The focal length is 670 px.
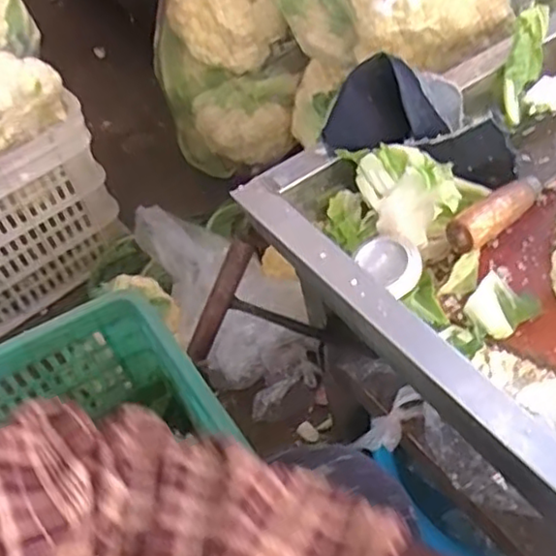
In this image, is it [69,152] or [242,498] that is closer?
[242,498]

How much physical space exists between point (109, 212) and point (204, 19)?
32.5cm

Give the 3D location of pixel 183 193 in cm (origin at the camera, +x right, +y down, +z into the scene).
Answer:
(-16.7, -14.7, 127.4)

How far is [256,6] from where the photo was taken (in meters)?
0.961

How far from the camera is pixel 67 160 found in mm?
1004

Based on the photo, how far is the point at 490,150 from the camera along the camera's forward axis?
21.96 inches

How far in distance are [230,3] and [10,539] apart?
33.57 inches

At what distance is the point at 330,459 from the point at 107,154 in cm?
102.8

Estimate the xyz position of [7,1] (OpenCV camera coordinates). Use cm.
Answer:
(-33.2, -33.7, 93.0)

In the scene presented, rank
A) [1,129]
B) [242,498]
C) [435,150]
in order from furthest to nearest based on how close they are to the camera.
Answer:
[1,129] → [435,150] → [242,498]

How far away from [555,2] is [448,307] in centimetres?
55.1

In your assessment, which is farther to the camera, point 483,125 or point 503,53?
point 503,53

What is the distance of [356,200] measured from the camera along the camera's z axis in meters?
0.614

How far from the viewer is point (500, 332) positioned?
1.692ft

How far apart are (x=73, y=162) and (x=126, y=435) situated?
2.554 feet

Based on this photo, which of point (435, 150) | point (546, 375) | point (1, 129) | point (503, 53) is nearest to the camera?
point (546, 375)

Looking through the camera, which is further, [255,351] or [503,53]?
[255,351]

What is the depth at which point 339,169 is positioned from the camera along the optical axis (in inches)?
23.40

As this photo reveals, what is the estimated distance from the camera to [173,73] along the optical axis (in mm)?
1131

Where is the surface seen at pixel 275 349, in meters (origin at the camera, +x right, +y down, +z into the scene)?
(-0.001, 0.101, 0.920)

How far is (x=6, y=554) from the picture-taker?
0.765ft

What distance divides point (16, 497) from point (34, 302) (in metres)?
0.903

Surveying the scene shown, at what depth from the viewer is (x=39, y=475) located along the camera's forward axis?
0.867 feet
